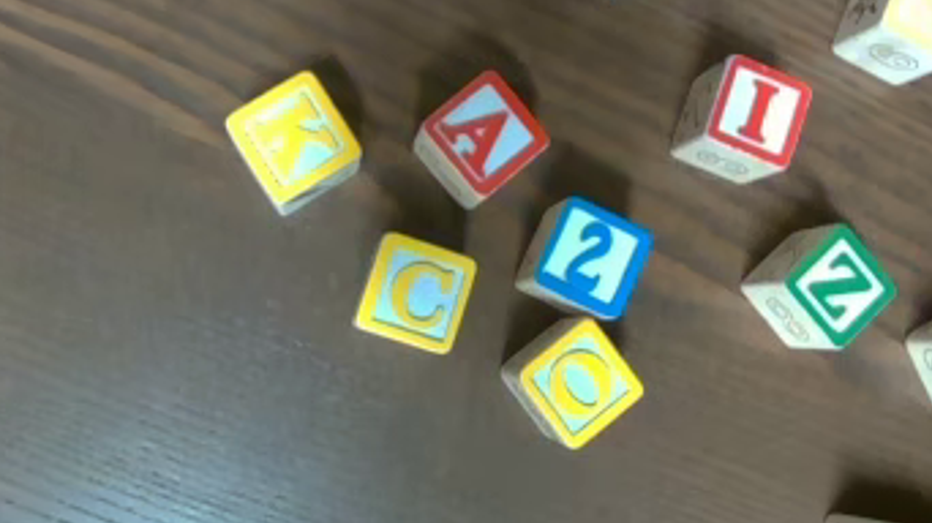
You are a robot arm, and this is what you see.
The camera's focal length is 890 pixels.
Q1. Could you tell me whether the blue-framed block seen at (625,241) would fit into a gap 7.6 cm wide? Yes or no?
A1. Yes.

Q2. will need to grip the yellow block seen at (579,379), how wide is it
A2. 2.9 cm.

